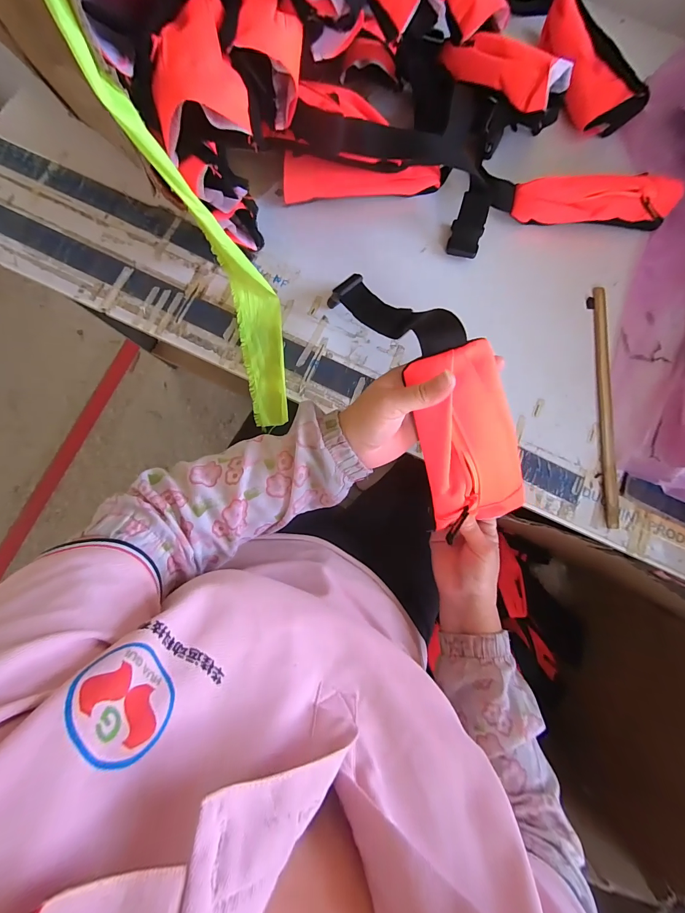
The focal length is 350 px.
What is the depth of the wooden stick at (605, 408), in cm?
48.7
